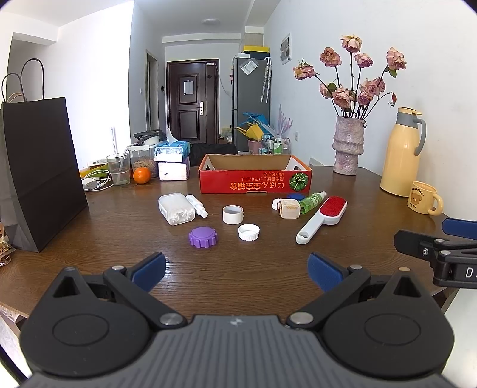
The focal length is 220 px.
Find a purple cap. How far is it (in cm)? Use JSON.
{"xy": [202, 236], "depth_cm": 39.8}
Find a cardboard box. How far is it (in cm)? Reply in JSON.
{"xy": [222, 174], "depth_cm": 60.3}
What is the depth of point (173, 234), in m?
0.431
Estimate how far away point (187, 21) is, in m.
2.969
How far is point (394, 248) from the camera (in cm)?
36.6
